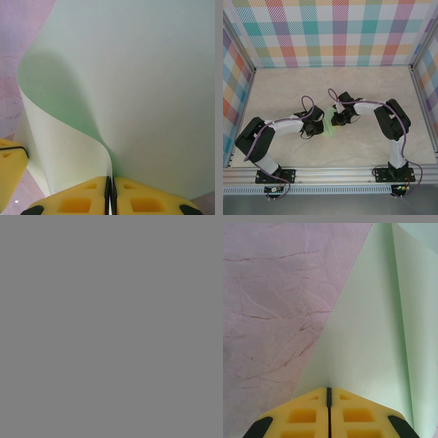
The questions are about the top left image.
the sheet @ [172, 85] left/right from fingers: Right by 1.9 centimetres.
